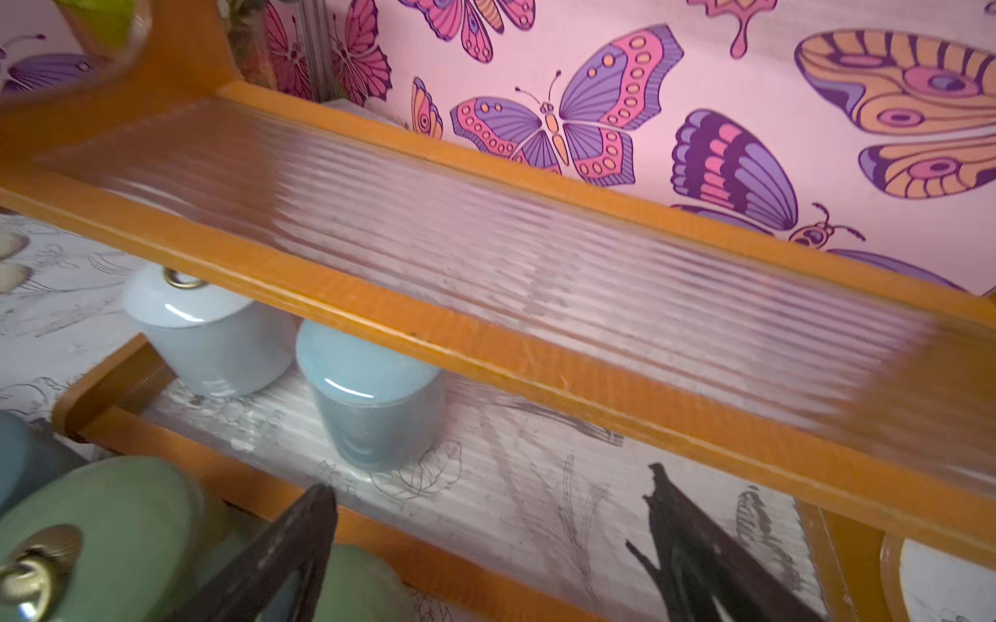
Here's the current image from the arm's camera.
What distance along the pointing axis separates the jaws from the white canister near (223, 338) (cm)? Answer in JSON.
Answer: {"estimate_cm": 10.9}
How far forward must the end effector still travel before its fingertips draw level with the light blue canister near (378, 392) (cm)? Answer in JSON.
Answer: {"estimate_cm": 7.0}
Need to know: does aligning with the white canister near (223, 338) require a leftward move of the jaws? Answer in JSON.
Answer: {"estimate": true}
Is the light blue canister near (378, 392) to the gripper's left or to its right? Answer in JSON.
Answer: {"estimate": "left"}
